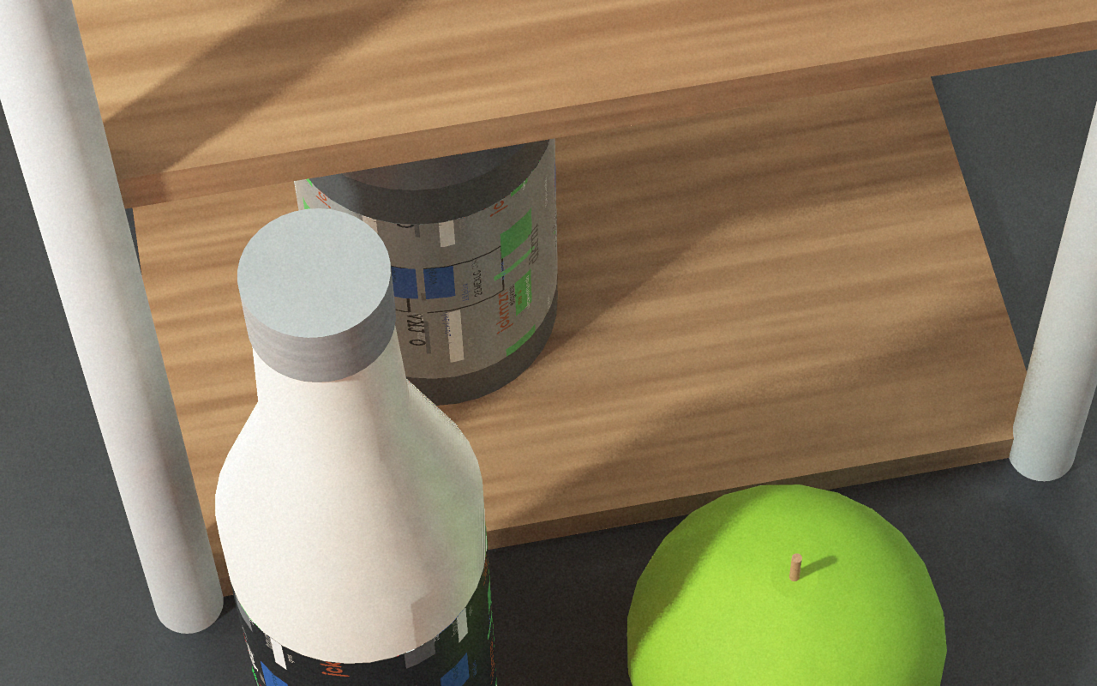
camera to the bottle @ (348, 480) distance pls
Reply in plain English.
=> It's roughly 58.8 cm from the lens.
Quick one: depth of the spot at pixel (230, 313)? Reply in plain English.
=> It's 80.4 cm away.
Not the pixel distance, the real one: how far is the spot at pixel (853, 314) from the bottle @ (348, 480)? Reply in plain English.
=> Close to 25.2 cm.
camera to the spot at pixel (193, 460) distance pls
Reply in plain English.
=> Estimated at 77.9 cm.
